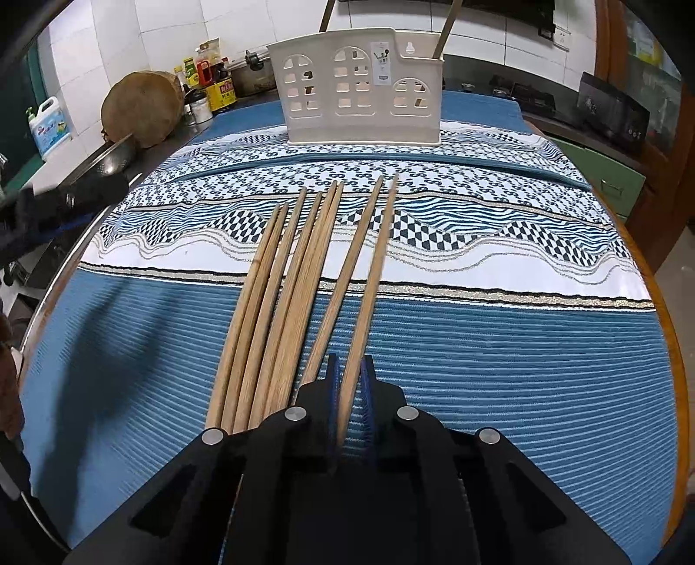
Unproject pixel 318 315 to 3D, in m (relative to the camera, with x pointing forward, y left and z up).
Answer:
(0.151, 0.016, -0.011)

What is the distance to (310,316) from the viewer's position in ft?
0.50

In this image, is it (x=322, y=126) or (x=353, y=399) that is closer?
(x=353, y=399)

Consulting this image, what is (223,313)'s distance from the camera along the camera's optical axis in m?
0.16

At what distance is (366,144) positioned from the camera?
27.7 cm

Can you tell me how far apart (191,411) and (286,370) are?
65mm

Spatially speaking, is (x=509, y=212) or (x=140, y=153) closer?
(x=509, y=212)

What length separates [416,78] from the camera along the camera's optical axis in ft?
0.67

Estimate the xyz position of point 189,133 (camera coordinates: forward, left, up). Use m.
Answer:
(0.593, 0.474, 0.491)

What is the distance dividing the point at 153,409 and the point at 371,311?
0.15 metres

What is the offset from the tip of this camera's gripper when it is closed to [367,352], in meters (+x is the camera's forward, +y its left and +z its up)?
(0.006, -0.010, 0.007)

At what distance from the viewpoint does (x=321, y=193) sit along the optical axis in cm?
21.8

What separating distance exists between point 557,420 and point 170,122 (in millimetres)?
1033

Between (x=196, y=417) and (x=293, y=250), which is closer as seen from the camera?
(x=196, y=417)

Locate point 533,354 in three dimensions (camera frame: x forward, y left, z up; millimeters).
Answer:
(120, -105, -33)

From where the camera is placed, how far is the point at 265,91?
2.595 ft

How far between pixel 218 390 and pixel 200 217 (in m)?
0.18

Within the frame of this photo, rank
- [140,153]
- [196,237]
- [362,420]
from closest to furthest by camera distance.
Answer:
1. [362,420]
2. [196,237]
3. [140,153]

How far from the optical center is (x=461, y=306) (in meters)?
0.14

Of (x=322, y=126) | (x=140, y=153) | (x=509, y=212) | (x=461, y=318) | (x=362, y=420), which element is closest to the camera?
(x=362, y=420)

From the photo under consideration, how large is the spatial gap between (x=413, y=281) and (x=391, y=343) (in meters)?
0.04

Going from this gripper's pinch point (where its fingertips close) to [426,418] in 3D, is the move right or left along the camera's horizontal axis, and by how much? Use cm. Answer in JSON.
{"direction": "right", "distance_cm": 2.4}

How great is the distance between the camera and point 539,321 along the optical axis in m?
0.13

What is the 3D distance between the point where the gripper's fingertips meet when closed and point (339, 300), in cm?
4.1

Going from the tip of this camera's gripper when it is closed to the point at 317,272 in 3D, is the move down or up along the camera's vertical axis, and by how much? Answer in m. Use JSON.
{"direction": "up", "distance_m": 0.051}

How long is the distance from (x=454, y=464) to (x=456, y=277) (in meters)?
0.12

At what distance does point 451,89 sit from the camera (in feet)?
2.06
